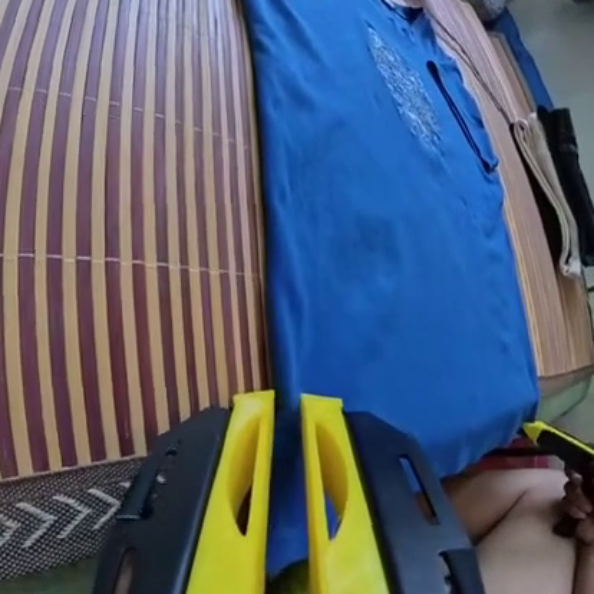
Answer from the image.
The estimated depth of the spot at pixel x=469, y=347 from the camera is 21.2in.
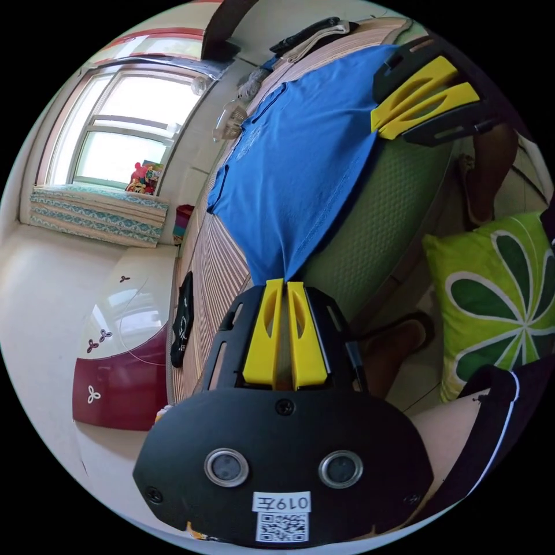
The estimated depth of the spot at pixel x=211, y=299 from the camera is 19.4in.
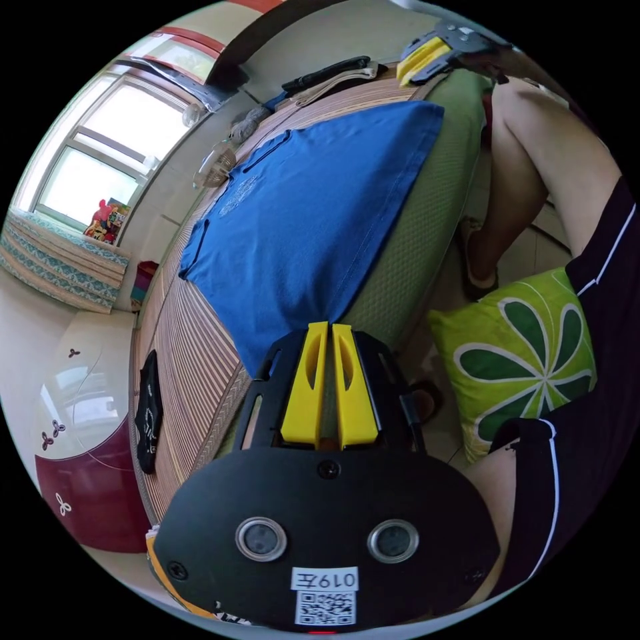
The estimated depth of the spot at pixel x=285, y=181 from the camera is 14.4in.
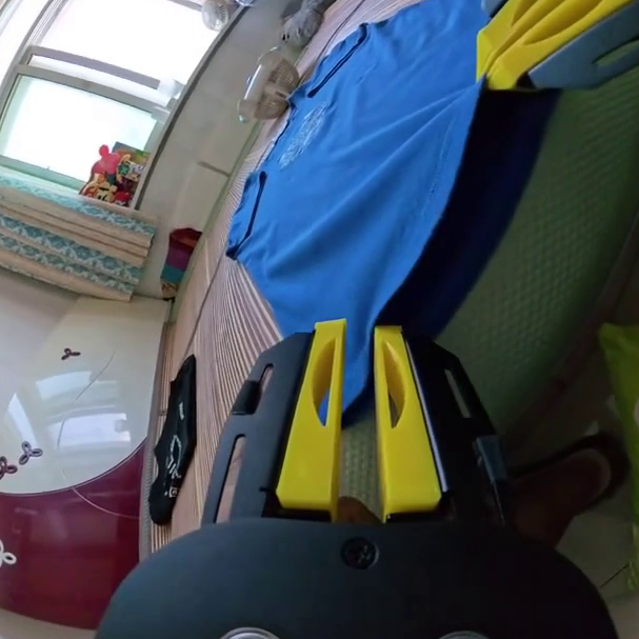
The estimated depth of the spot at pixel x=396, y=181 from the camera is 11.4in.
